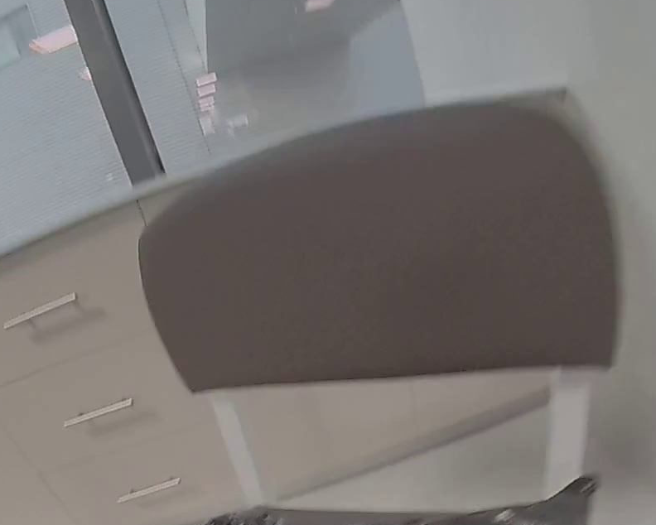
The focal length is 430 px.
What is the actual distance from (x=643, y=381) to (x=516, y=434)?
35.8 centimetres

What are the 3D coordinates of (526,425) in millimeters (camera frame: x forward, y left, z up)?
(1007, -518, -391)

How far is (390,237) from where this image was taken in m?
0.30

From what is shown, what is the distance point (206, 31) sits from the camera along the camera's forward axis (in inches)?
41.06

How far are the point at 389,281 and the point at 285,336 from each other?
3.80 inches

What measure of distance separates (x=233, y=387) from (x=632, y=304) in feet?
2.48

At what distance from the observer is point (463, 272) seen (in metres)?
0.29

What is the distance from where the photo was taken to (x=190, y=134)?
108.3cm

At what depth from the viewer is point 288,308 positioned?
0.33 meters

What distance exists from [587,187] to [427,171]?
101 millimetres

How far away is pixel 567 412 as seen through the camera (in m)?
0.33

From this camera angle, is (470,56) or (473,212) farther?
(470,56)

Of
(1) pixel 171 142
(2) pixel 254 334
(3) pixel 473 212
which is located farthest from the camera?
(1) pixel 171 142

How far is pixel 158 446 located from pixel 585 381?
752 mm

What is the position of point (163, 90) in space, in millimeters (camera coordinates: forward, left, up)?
(1040, 403, 452)

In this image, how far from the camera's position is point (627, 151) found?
0.67m

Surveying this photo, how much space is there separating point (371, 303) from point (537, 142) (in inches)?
6.08

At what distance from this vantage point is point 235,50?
1.08m

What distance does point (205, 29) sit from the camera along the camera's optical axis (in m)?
1.04

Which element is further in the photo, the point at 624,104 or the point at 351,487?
the point at 351,487

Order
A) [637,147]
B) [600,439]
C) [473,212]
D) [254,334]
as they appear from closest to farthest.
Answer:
[473,212], [254,334], [637,147], [600,439]

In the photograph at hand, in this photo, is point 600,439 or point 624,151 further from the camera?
point 600,439

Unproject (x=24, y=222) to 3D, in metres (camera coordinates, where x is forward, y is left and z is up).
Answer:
(1.030, 0.830, 0.147)
